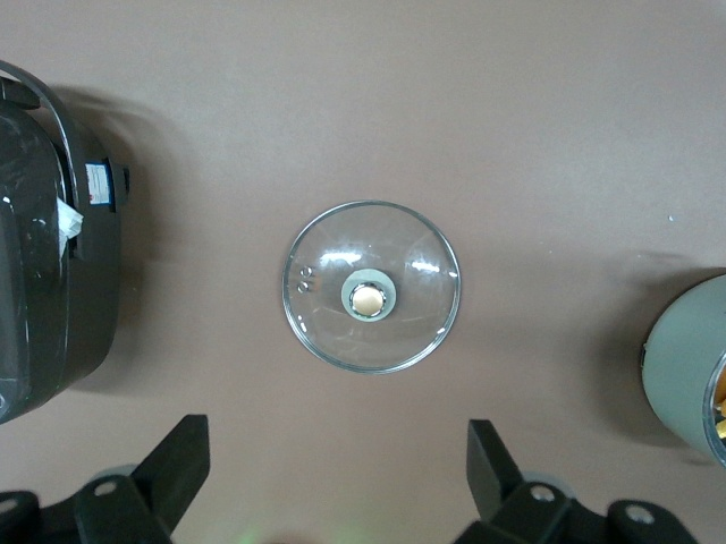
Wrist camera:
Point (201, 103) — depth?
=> I'd say 22.1 inches.
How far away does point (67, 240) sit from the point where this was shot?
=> Close to 17.5 inches.
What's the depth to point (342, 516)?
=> Close to 26.5 inches.
